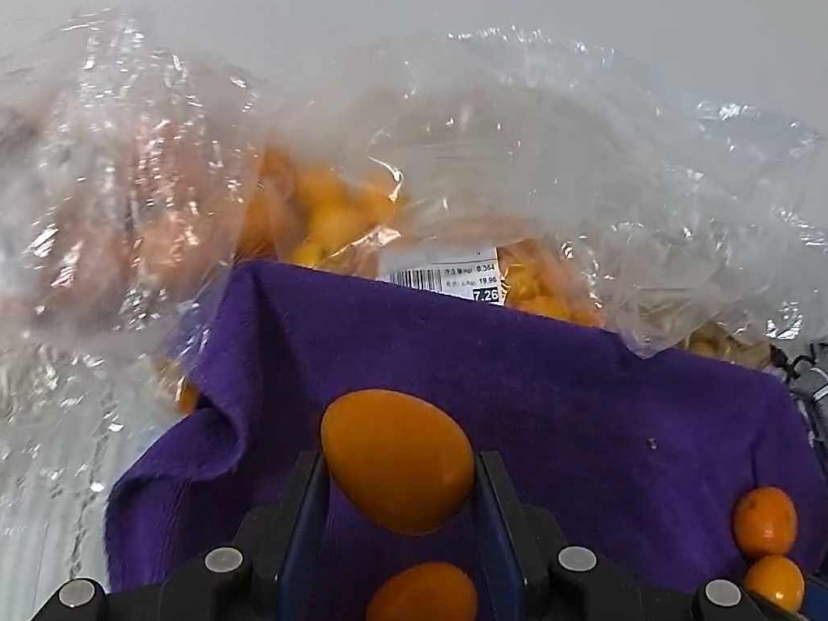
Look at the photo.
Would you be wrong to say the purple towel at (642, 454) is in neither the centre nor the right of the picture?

yes

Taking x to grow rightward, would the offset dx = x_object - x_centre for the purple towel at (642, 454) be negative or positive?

positive

